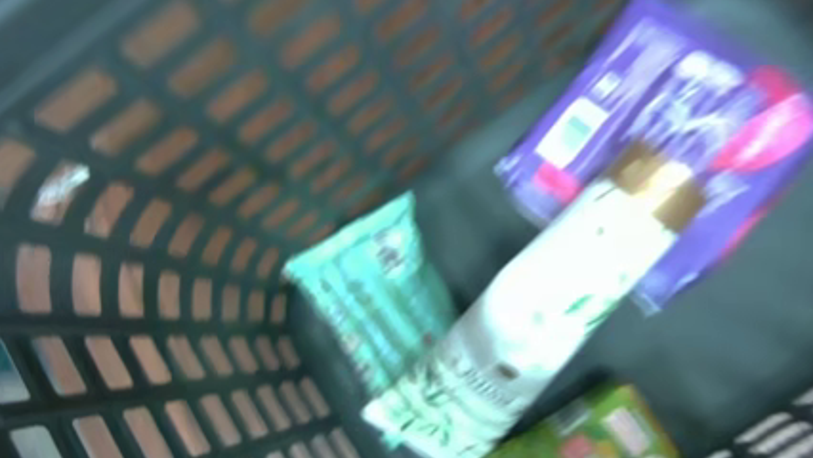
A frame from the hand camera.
The distance from the camera to the teal packet comes out to 36 cm.
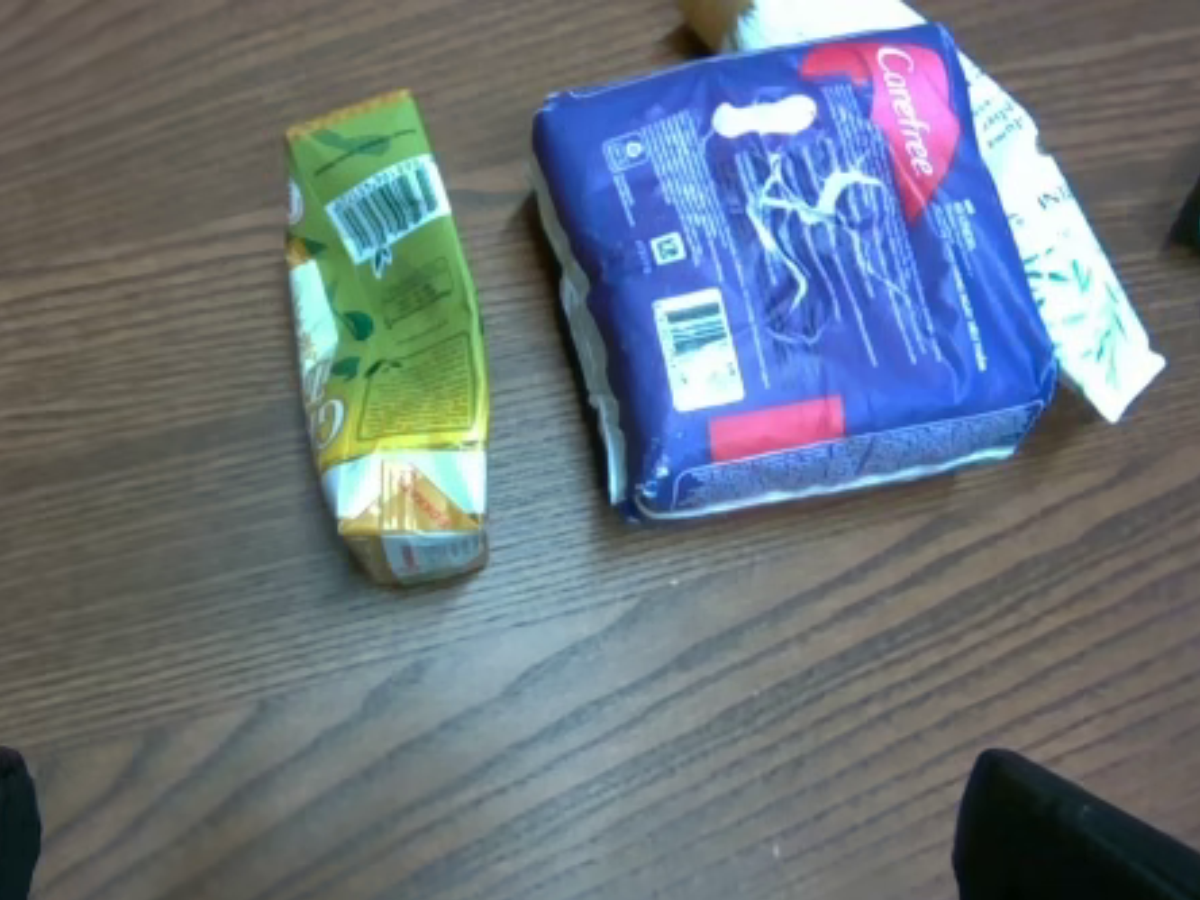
The distance from the camera to the yellow-green packet at pixel 385,301 comes out to 25 cm.
